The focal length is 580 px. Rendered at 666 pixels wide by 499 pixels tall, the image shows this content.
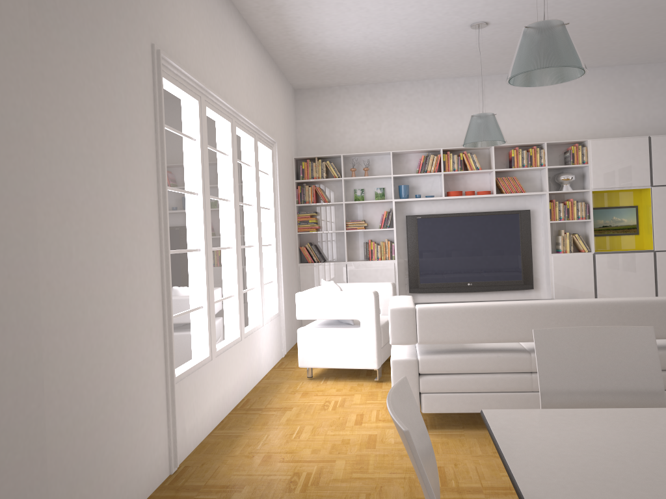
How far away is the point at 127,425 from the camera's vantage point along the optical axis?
289 centimetres

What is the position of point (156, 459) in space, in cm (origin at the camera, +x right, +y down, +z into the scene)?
(-98, 123, 320)

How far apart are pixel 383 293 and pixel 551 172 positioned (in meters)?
3.26

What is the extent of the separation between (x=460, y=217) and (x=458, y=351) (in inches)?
162

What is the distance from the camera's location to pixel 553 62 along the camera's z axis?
10.7ft

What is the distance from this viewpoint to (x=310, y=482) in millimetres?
3179

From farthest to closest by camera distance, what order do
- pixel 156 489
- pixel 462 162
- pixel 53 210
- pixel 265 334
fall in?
pixel 462 162
pixel 265 334
pixel 156 489
pixel 53 210

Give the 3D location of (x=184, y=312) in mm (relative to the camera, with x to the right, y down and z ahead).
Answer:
(-984, 500, 3819)

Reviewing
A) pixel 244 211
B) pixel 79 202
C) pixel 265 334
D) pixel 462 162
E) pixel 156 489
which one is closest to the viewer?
pixel 79 202

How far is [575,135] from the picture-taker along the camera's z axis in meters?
7.83

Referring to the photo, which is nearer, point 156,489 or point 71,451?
point 71,451

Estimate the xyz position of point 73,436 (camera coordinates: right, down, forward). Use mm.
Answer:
(-1086, 835, 2411)

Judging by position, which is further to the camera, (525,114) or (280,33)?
(525,114)

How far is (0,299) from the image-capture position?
1748 mm

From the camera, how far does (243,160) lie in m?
5.49

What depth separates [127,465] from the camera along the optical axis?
2.87 meters

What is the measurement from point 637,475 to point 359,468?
7.07ft

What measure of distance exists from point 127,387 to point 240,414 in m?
1.73

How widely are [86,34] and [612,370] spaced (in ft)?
8.92

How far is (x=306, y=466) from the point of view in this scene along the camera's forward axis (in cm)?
341

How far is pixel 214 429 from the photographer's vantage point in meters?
4.17

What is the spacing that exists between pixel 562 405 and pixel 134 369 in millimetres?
2060

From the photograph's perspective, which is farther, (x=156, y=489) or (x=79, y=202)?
(x=156, y=489)
